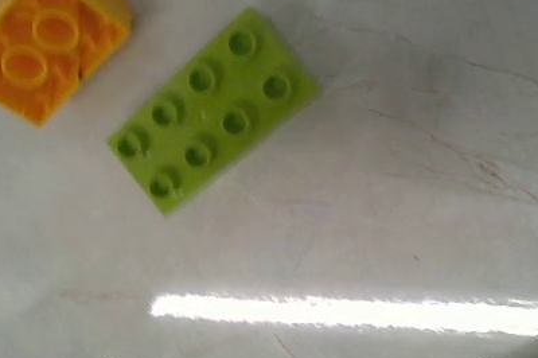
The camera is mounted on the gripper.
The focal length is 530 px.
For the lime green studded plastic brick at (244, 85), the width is 31 mm.
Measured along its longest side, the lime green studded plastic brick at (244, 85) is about 63 mm.
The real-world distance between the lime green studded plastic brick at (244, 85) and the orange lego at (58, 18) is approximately 59 mm.
